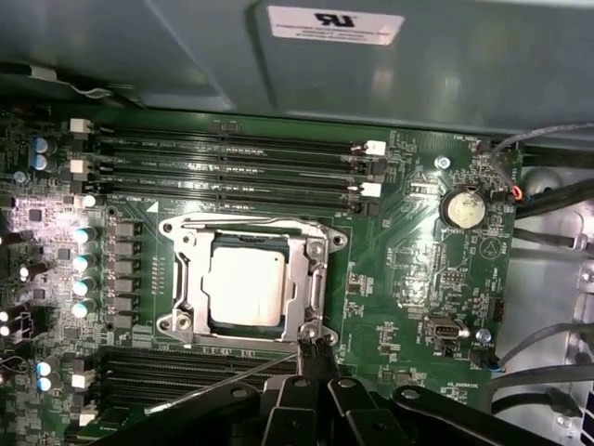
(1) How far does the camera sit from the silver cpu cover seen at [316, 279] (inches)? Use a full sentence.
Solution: The silver cpu cover seen at [316, 279] sits 7.8 inches from the camera.
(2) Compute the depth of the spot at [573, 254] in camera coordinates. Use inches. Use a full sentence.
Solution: Seen from the camera, the spot at [573, 254] lies at a depth of 8.6 inches.
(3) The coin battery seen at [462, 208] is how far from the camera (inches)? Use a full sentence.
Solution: Relative to the camera, the coin battery seen at [462, 208] sits at a depth of 7.7 inches.
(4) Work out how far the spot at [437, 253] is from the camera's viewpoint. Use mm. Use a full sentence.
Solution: Along the camera's viewing axis, the spot at [437, 253] is 204 millimeters out.
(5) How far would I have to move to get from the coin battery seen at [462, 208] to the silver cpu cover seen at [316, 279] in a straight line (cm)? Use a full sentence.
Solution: The Euclidean distance from the coin battery seen at [462, 208] to the silver cpu cover seen at [316, 279] measures 8.7 centimeters.
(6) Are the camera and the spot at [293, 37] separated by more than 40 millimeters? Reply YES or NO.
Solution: YES.
